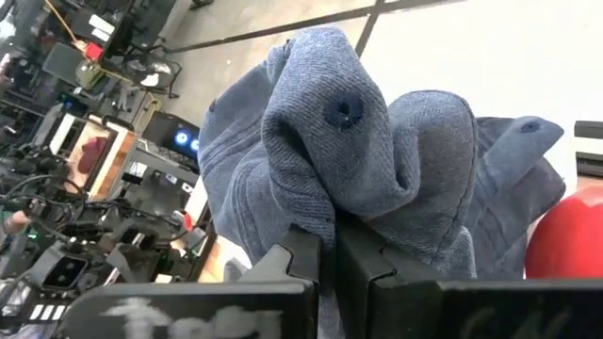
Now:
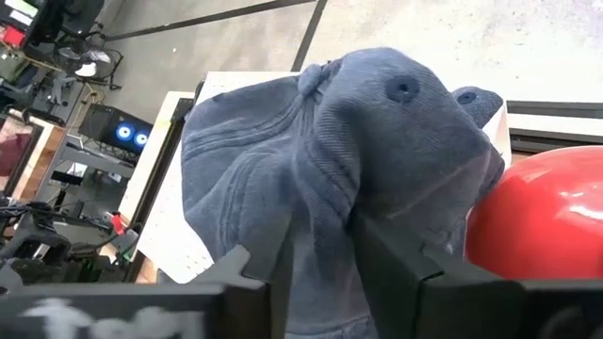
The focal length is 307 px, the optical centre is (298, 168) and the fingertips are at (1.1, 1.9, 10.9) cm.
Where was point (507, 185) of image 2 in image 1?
[565, 207]
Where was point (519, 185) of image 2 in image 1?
[579, 206]
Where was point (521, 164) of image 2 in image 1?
[588, 188]
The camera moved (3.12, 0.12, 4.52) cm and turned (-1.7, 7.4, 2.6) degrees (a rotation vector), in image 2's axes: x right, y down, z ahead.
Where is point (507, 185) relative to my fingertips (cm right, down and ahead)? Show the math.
Match in image 1: (565, 207)
Lens distortion: small
With the camera's turn undone = (565, 207) rotated by (1.7, -7.4, -2.6) degrees = (503, 184)
Disparity in x = 503 - 507 = -4 px, too small to triangulate
Estimated depth ≈ 14.4 cm
Right of the camera = (x - centre x) * depth / focal length = (507 - 298) * 14.4 / 307 = 9.8 cm
Down from the camera = (y - centre y) * depth / focal length = (185 - 168) * 14.4 / 307 = 0.8 cm
Offset = (right, down, depth) - fingertips = (9.8, 0.8, 14.4) - (1.1, 1.9, 10.9) = (8.7, -1.1, 3.5) cm
Between the fingers? no
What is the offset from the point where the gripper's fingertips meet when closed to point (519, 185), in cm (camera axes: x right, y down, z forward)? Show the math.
Match in image 1: (579, 206)
Lens distortion: small
With the camera's turn undone = (579, 206) rotated by (1.7, -7.4, -2.6) degrees = (514, 183)
Disparity in x = 514 - 519 = -5 px, too small to triangulate
Estimated depth ≈ 14.0 cm
Right of the camera = (x - centre x) * depth / focal length = (519 - 298) * 14.0 / 307 = 10.1 cm
Down from the camera = (y - centre y) * depth / focal length = (185 - 168) * 14.0 / 307 = 0.8 cm
Offset = (right, down, depth) - fingertips = (10.1, 0.8, 14.0) - (1.1, 1.9, 10.9) = (9.0, -1.1, 3.1) cm
Between the fingers? no
